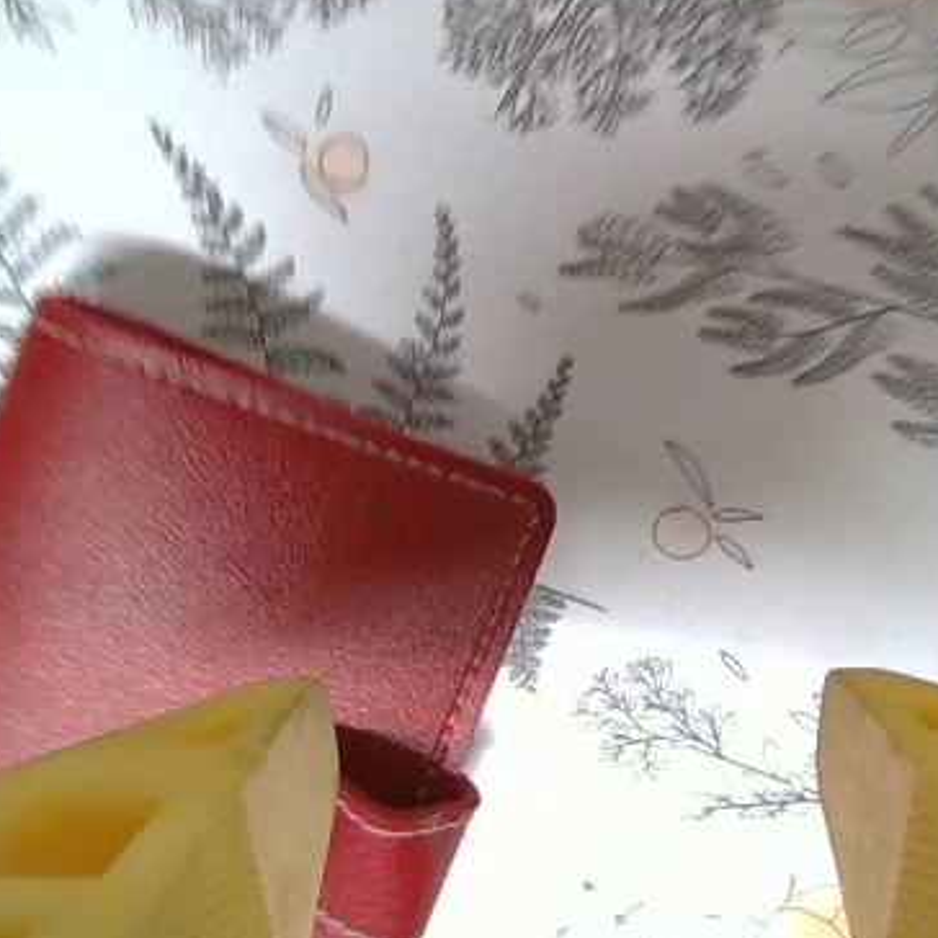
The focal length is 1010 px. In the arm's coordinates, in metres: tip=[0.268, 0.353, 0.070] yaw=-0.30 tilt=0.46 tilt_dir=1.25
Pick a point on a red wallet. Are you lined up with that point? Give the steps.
Red wallet: pixel (181, 529)
Where the gripper would land: (568, 585)
Error right in the picture ≈ -0.053 m
Error up in the picture ≈ 0.011 m
Picture right, in the arm's axes = (cos(yaw), sin(yaw)) = (cos(-0.30), sin(-0.30)) = (0.955, -0.296)
Picture up, in the arm's axes = (-sin(yaw), cos(yaw)) = (0.296, 0.955)
Move = error right * picture right + error up * picture up = -0.053 * (0.955, -0.296) + 0.011 * (0.296, 0.955) = (-0.047, 0.026) m
Target = tip + move = (0.268, 0.353) + (-0.047, 0.026) = (0.221, 0.379) m
Length of the move = sqrt((-0.047)^2 + 0.026^2) = 0.054 m
Lined up (within 0.02 m)? 0.054 >= 0.02, so no
